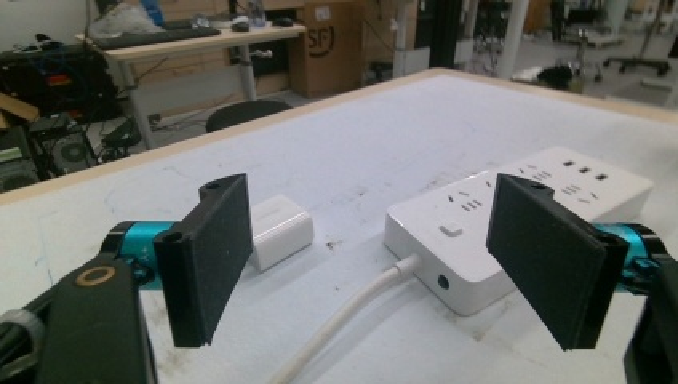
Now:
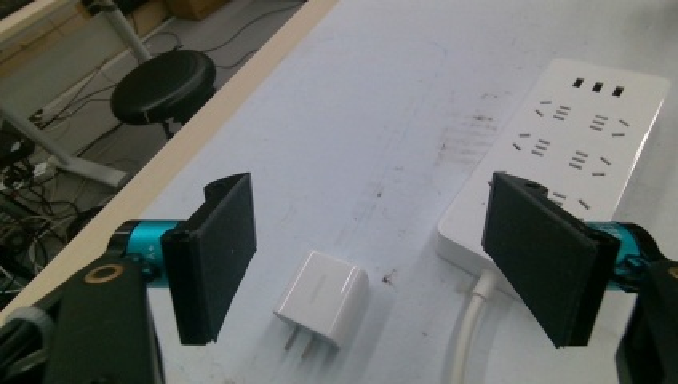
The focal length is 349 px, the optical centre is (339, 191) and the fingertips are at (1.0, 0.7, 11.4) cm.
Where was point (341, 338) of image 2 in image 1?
[266, 261]
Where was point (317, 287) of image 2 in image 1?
[267, 214]
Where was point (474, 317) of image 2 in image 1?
[380, 282]
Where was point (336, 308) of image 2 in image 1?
[273, 230]
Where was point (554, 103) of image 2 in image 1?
[538, 168]
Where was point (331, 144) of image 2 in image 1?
[344, 156]
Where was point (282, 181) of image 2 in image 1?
[291, 165]
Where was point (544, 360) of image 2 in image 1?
[430, 342]
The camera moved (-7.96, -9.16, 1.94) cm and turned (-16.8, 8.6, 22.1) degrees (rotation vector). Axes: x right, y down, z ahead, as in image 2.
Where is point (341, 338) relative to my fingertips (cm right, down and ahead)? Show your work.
Match in image 1: (266, 261)
Lens distortion: small
Corrected for the turn = (266, 261) rotated by (16.8, -8.6, -22.1) degrees = (226, 193)
Shift in y = 193 − 338 = -145 px
Pixels from centre = 193 − 191 = 2 px
Depth = (focal length × move down − pixels from centre × move ahead) ÷ shift = (349 × (-9.16) − 2 × 1.94) ÷ (-145) = (-3196.84 − 3.88) ÷ (-145) = -3200.72 ÷ (-145) = 22.1 cm
Right of the camera = (x − centre x) × depth ÷ focal length = (341 − 339) × 22.1 ÷ 349 = 0.1 cm
Down from the camera = (y − centre y) × depth ÷ focal length = (338 − 191) × 22.1 ÷ 349 = 9.3 cm
From the fingertips = (right, down, depth) − fingertips = (0.1, 9.3, 22.1) − (1.0, 0.7, 11.4) = (-0.9, 8.6, 10.7) cm
Would closing now pinch that exact spot? no
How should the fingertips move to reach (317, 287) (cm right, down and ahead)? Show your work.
Match in image 1: (267, 214)
Lens distortion: small
Corrected for the turn = (267, 214) rotated by (16.8, -8.6, -22.1) degrees = (205, 149)
Shift in y = 149 − 287 = -138 px
Pixels from centre = 149 − 191 = -42 px
Depth = (focal length × move down − pixels from centre × move ahead) ÷ shift = (349 × (-9.16) − (-42) × 1.94) ÷ (-138) = (-3196.84 − (-81.48)) ÷ (-138) = -3115.36 ÷ (-138) = 22.6 cm
Right of the camera = (x − centre x) × depth ÷ focal length = (317 − 339) × 22.6 ÷ 349 = -1.4 cm
Down from the camera = (y − centre y) × depth ÷ focal length = (287 − 191) × 22.6 ÷ 349 = 6.2 cm
From the fingertips = (right, down, depth) − fingertips = (-1.4, 6.2, 22.6) − (1.0, 0.7, 11.4) = (-2.4, 5.5, 11.2) cm
Would closing now pinch that exact spot? no
